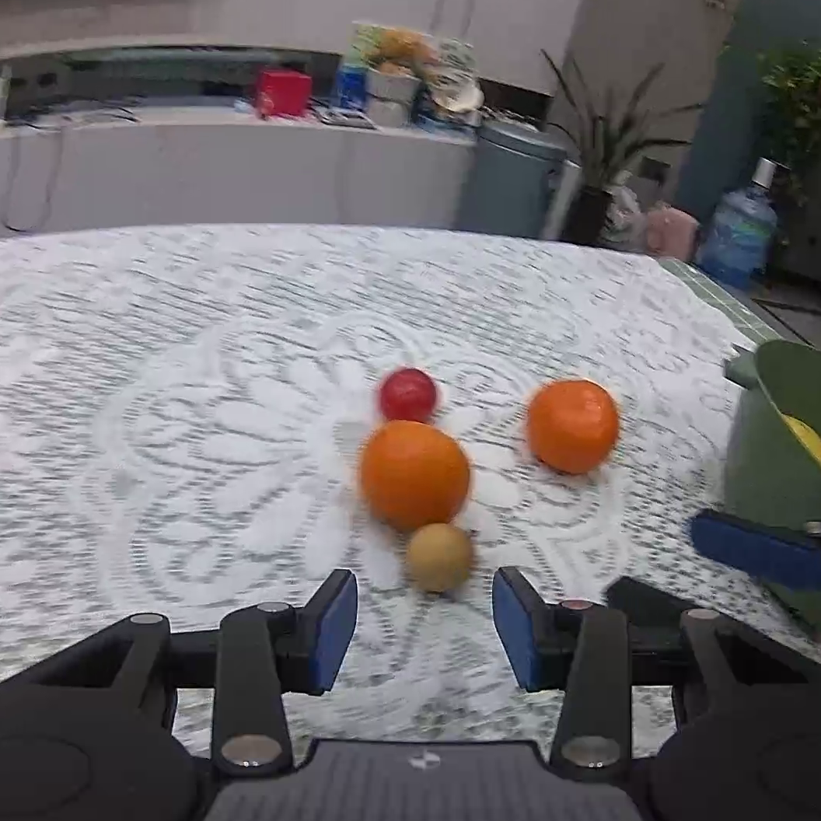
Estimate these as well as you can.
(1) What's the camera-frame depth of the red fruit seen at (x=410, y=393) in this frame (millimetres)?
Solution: I'd estimate 273 mm.
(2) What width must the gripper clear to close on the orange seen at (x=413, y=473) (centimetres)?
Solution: It's about 4.2 cm across.
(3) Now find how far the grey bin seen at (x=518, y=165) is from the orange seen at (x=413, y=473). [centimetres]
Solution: Close to 138.4 cm.
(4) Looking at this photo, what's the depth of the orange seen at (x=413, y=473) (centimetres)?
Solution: 21.3 cm or so.
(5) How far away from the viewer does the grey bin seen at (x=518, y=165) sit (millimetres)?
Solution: 1362 mm, roughly.
